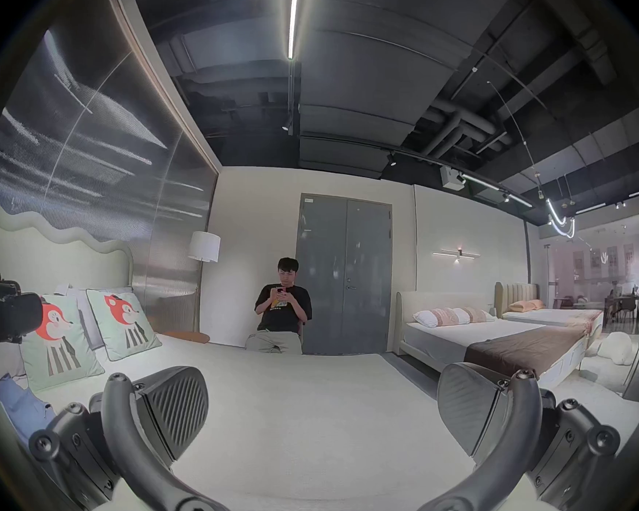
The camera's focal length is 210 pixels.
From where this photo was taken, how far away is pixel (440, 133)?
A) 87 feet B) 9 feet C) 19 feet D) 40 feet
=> B) 9 feet
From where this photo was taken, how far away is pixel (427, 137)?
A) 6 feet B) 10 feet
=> B) 10 feet
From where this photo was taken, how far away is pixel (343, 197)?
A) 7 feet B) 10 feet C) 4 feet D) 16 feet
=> B) 10 feet
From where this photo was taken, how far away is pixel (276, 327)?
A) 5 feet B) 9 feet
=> A) 5 feet
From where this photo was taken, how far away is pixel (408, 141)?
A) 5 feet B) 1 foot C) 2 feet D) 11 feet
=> D) 11 feet
